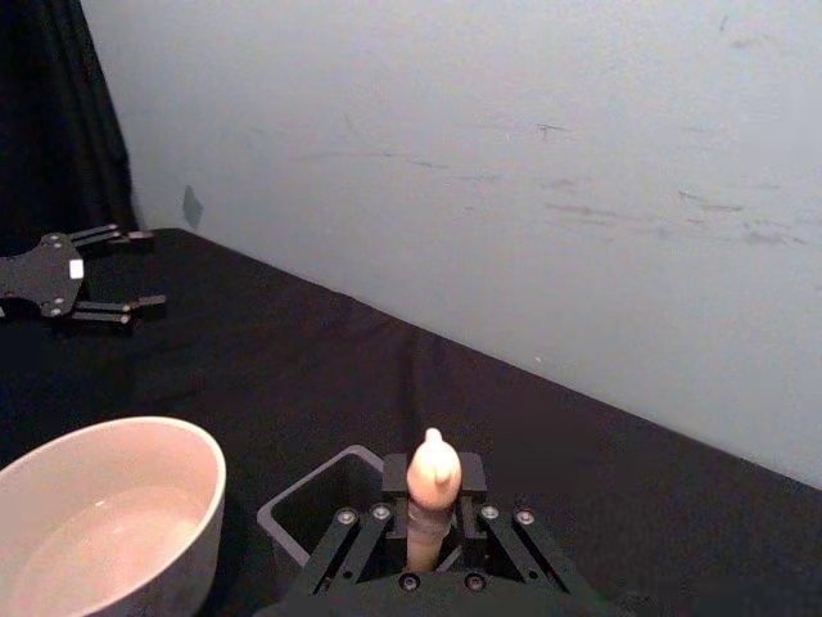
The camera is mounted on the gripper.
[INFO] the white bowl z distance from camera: 31.2 centimeters
